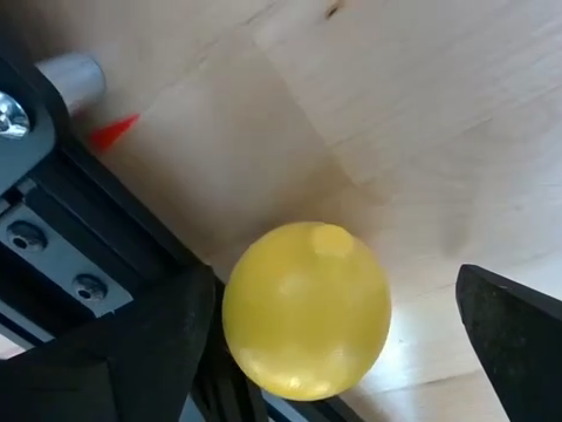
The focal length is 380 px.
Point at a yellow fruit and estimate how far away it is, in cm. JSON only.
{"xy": [306, 310], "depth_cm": 8.5}
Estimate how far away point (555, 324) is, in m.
0.068
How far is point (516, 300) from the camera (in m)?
0.078
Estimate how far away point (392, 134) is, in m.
0.095
